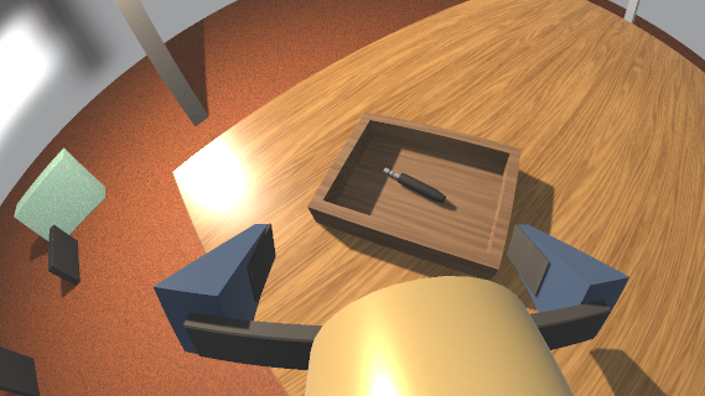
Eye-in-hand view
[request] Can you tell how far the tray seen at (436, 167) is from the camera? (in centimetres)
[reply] 21.7cm
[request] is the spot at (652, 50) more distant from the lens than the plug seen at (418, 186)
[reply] yep
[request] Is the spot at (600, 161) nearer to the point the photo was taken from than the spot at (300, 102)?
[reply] yep
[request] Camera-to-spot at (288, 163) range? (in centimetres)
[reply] 24.9cm
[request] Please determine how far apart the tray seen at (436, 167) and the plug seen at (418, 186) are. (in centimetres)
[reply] 2.7cm
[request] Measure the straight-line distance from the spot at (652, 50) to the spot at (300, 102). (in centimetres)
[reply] 56.5cm
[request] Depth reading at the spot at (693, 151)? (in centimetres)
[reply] 17.5cm
